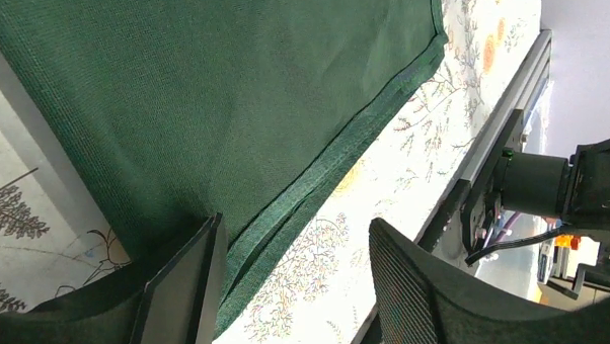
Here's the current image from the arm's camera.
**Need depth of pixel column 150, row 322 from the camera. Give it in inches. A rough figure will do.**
3 inches

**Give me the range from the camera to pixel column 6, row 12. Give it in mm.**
92 millimetres

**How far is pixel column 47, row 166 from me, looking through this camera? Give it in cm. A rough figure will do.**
11 centimetres

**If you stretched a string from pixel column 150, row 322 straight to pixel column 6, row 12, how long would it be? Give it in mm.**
73 millimetres

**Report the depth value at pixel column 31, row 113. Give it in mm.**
102 millimetres

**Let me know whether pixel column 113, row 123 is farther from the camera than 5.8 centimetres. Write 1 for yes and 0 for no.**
1

